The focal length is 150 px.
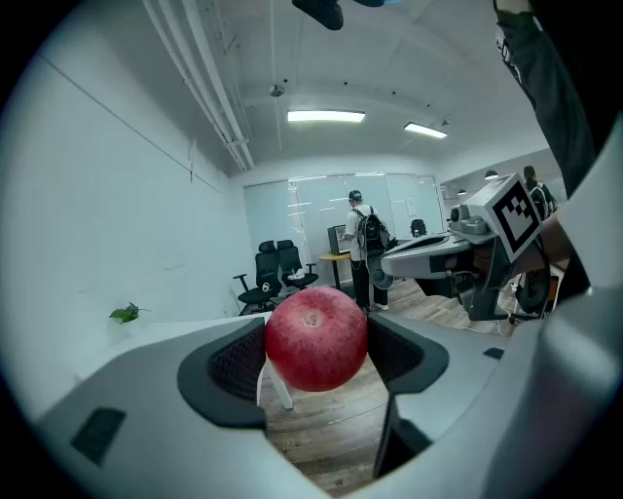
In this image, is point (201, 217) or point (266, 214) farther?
point (266, 214)

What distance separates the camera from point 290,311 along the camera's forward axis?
8.1 centimetres

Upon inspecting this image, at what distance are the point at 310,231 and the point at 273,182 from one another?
1.254m

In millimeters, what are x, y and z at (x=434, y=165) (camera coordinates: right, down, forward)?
(3839, -2573, 3541)

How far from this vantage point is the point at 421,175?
343.8 cm

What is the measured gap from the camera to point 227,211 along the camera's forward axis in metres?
2.595

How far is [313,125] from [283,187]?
61.67 inches

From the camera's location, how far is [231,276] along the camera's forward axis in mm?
2237

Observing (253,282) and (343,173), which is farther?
(343,173)

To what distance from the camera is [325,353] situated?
6.3 centimetres

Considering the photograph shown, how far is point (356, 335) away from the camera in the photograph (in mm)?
72

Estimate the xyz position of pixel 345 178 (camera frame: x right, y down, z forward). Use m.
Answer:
(0.698, -1.497, 3.066)

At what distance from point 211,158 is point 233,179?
606mm

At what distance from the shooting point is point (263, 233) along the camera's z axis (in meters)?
2.770

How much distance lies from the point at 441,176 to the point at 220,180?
19.769 feet

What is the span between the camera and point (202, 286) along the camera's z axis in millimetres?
1392

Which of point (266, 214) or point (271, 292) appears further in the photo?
point (266, 214)

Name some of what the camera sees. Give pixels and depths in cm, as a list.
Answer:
- apple (317,339): 6.7 cm
